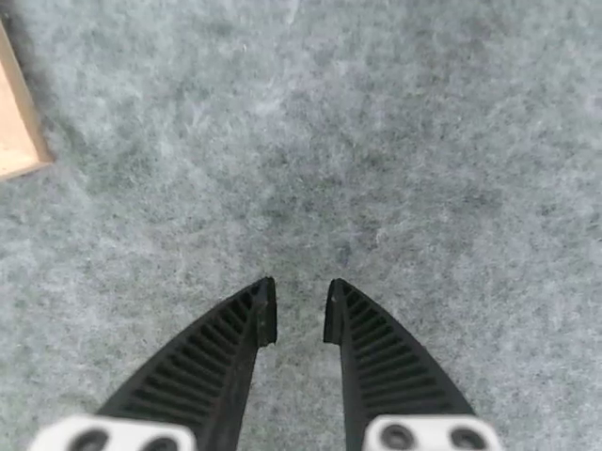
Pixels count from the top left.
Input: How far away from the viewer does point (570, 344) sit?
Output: 14.9 cm
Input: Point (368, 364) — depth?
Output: 9.6 cm
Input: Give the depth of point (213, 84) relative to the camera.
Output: 13.1 cm
